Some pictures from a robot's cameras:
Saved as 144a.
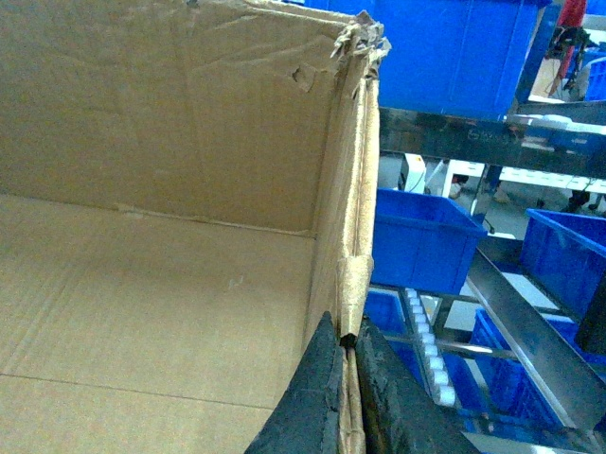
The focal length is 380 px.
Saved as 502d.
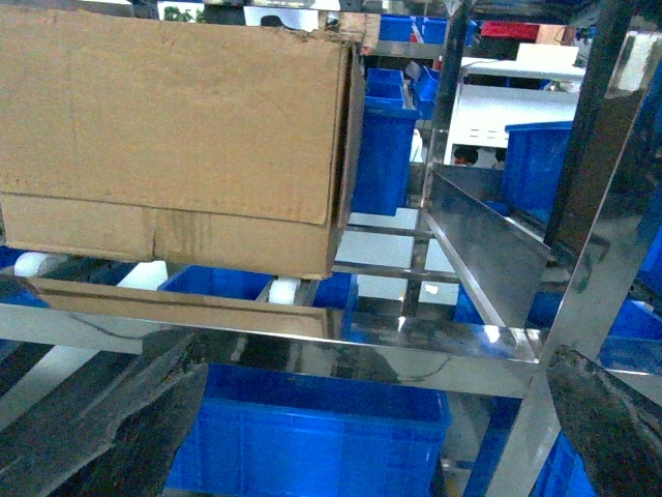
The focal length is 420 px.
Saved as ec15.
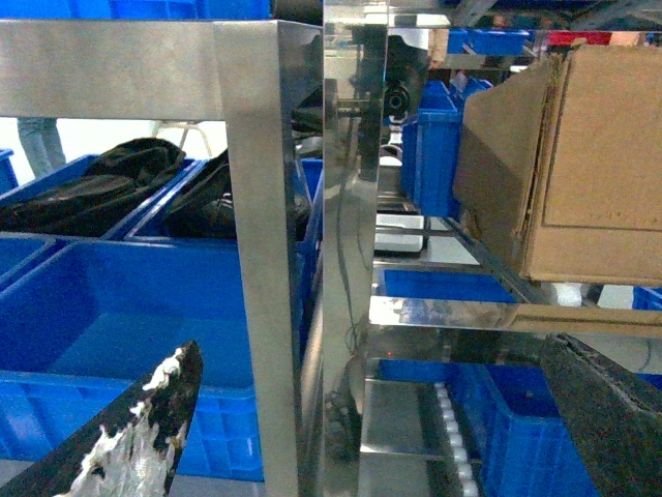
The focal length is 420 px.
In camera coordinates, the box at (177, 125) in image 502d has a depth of 12.9 inches.
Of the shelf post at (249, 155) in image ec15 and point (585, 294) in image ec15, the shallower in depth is the shelf post at (249, 155) in image ec15.
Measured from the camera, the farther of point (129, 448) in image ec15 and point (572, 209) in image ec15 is point (572, 209) in image ec15.
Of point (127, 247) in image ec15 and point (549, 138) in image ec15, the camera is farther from point (127, 247) in image ec15.
